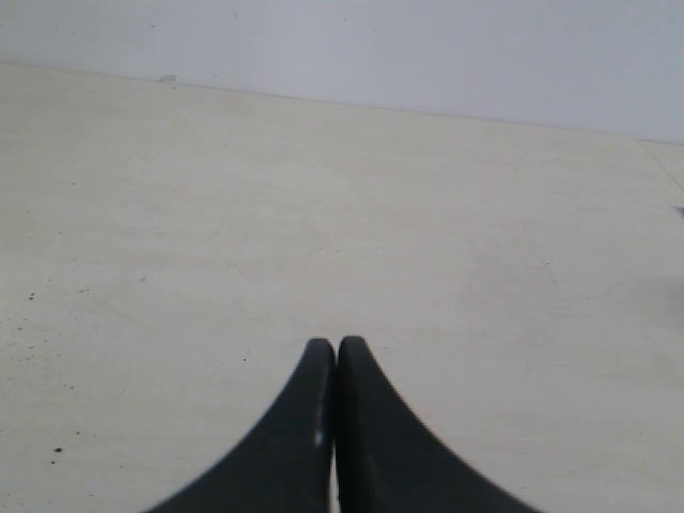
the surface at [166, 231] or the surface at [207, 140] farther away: the surface at [207, 140]
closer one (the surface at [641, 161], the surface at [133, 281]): the surface at [133, 281]
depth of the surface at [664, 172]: 62.9 cm
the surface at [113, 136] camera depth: 55.4 cm
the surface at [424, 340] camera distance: 36.4 cm
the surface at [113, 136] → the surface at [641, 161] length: 61.1 cm
